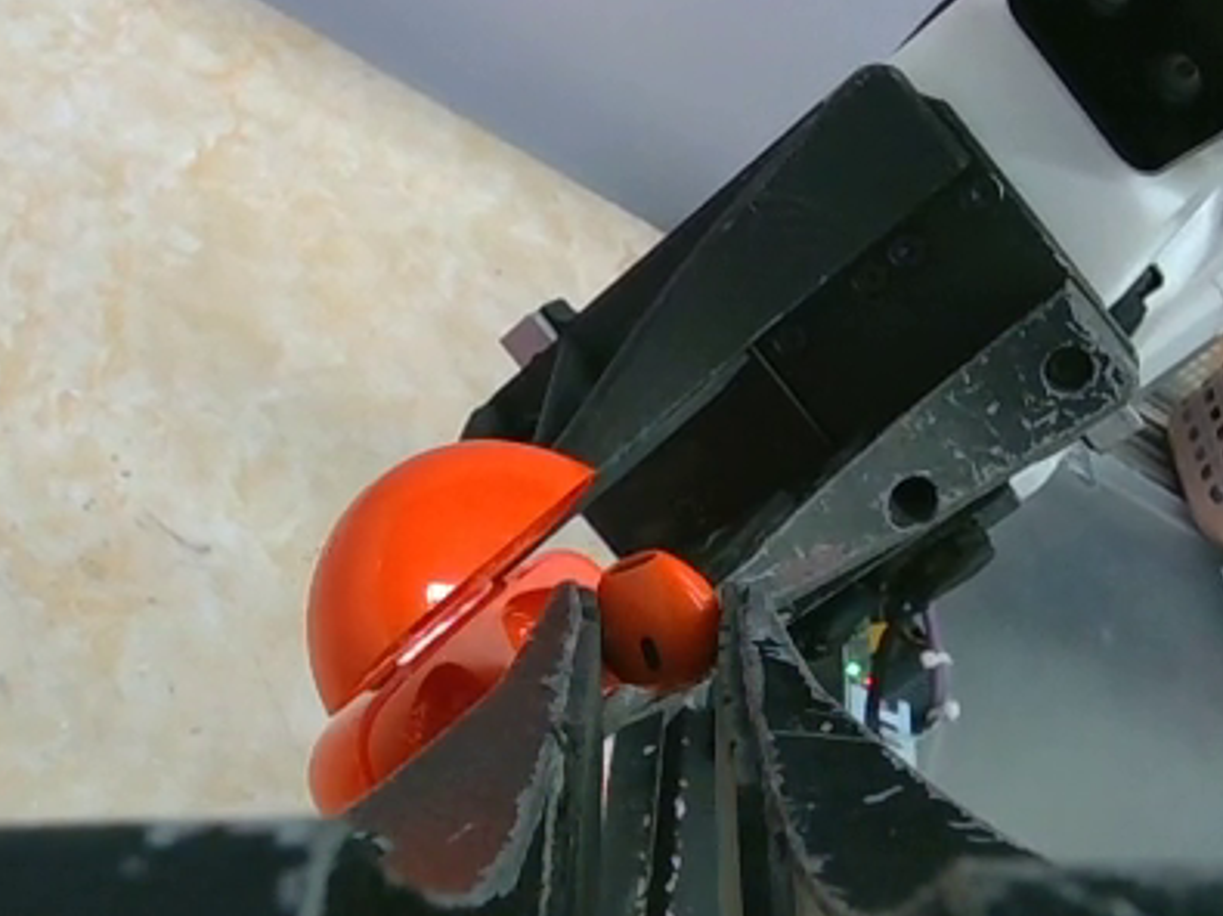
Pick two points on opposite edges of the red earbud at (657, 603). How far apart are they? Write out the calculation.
True size ≈ 1.6 cm
Endpoints: (657, 552), (657, 691)
Apparent size = 691 - 552 = 139 px
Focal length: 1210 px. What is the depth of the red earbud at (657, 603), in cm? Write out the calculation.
Depth = focal length · true size / apparent size = 1210 · 1.6 / 139 = 13.9 cm
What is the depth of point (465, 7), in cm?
71.8
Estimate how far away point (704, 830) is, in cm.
49.0
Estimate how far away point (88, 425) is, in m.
0.451
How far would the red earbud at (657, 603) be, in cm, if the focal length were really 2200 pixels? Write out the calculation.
Depth = focal length · true size / apparent size = 2200 · 1.6 / 139 = 25.3 cm
